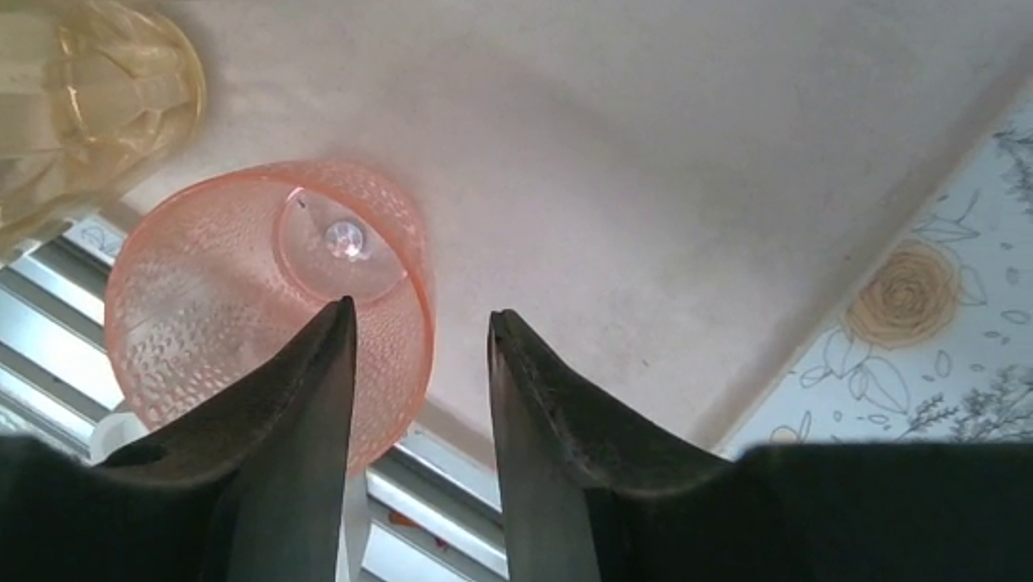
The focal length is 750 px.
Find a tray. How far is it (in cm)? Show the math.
Location: (673, 63)
Edges: (211, 117), (994, 117)
Span in the image = 994 − 211 = 783 px
Actual span ≈ 25.8 cm
Depth = focal length × actual span ÷ span in the image = 750 × 25.8 ÷ 783 = 24.7 cm
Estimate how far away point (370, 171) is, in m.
0.257
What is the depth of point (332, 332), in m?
0.125
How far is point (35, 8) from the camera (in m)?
0.152
